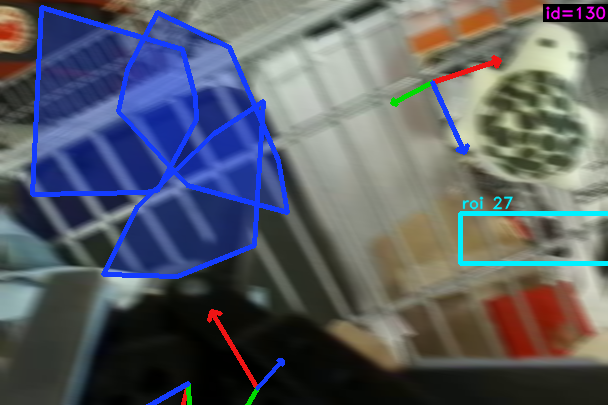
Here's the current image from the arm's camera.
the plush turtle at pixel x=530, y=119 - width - 5.5 cm
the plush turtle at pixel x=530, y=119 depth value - 24.7 cm
